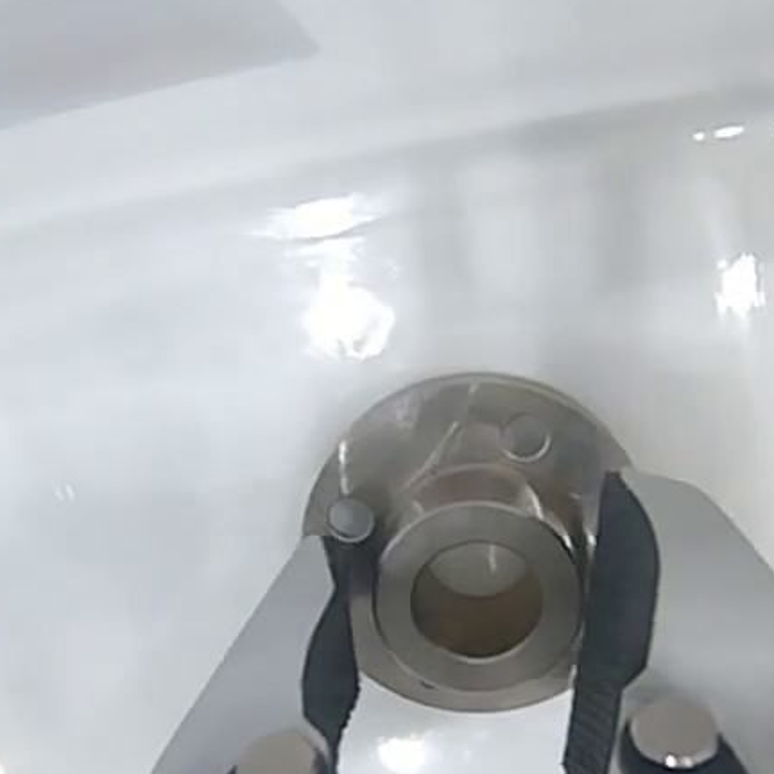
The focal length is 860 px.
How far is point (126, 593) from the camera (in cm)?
15.8
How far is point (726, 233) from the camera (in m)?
0.133
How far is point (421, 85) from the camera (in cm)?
12.6
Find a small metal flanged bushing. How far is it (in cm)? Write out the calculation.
Pixel: (464, 484)
Edge pixels: (412, 697), (492, 377)
Size in the image = sqrt((492 - 412)^2 + (697 - 377)^2) = 330 px
Physical size ≈ 5.1 cm
Depth = focal length * physical size / size in the image = 860 * 5.1 / 330 = 13.3 cm
